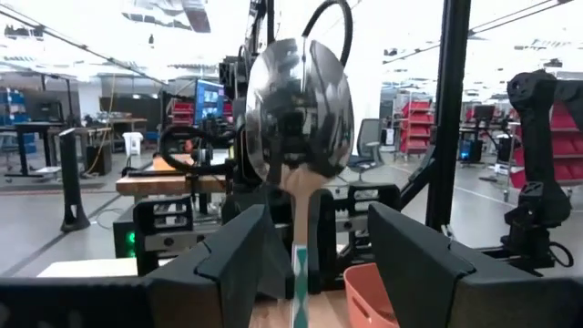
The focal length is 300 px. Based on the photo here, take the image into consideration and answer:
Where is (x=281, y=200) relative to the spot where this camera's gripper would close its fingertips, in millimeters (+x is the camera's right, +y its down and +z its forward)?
(-18, 4, 94)

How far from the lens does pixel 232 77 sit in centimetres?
44.9

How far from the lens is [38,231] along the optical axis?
299.3 cm

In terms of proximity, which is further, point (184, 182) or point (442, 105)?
point (184, 182)

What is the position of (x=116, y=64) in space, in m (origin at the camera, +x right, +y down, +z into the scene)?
(-3.192, -1.843, 5.263)

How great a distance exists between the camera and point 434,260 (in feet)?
0.22

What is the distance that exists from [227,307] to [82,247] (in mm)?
3332

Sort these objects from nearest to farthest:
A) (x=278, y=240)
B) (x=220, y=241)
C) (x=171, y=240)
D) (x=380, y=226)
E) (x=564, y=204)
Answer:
(x=220, y=241) → (x=380, y=226) → (x=278, y=240) → (x=171, y=240) → (x=564, y=204)

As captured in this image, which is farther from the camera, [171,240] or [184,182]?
[184,182]

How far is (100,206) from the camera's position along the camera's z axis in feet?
12.42

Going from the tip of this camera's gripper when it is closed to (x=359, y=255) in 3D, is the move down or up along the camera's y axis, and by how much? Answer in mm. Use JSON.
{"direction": "down", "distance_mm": 143}

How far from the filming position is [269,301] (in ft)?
1.63

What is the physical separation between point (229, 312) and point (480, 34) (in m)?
6.19

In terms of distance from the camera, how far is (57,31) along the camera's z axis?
16.388 ft

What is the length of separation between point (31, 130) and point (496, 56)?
795.1 centimetres

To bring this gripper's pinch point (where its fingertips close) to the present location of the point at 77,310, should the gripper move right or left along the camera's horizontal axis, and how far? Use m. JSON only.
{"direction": "left", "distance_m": 0.036}

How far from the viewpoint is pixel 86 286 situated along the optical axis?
1.33 inches

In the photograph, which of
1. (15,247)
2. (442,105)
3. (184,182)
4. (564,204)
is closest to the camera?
(442,105)

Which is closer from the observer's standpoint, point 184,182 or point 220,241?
point 220,241

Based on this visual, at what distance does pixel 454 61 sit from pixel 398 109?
17.119 feet

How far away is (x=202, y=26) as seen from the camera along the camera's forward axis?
5.08 metres

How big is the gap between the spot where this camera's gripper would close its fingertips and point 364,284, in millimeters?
399

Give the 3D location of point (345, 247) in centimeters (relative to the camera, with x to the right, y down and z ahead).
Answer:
(9.7, 15.0, 54.7)

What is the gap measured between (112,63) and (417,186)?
20.216ft

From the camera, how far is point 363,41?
4.95 m

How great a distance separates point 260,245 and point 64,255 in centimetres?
321.5

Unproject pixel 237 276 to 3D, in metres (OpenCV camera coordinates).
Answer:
(-0.013, 0.026, 0.069)
